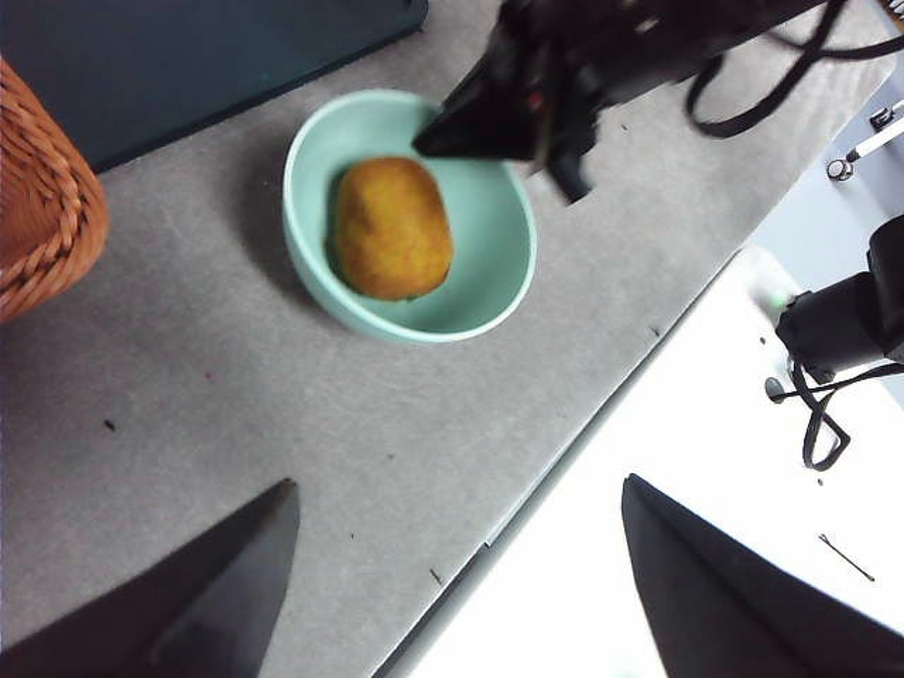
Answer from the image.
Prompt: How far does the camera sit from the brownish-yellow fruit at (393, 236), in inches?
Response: 11.8 in

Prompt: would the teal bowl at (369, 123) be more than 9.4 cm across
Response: yes

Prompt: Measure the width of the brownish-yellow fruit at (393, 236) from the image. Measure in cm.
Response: 5.5 cm

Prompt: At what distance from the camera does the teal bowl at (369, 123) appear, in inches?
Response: 12.1 in

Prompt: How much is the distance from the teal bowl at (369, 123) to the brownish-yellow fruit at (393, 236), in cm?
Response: 5.8 cm

